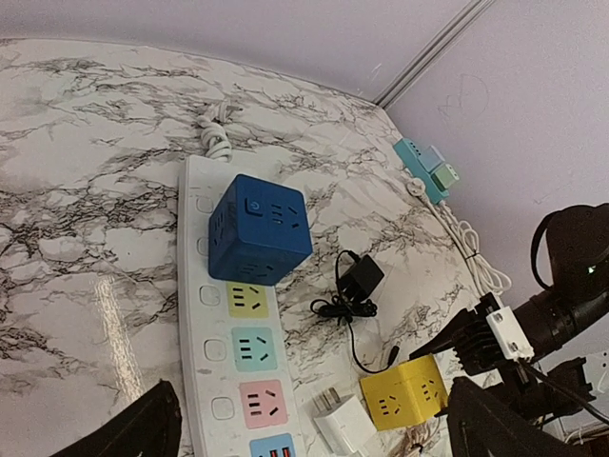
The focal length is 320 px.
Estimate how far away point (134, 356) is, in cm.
19.8
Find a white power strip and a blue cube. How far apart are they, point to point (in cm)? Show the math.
White power strip: at (242, 411), depth ≈ 19.4 cm
Blue cube: at (259, 224), depth ≈ 21.6 cm
Offset across the image ≈ 12.9 cm
Depth offset = 21.6 − 19.4 = 2.2 cm
Total distance = √(offset across the image² + depth offset²) = √(12.9² + 2.2²) = 13.1 cm
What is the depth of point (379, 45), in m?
0.632
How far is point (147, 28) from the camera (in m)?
0.384
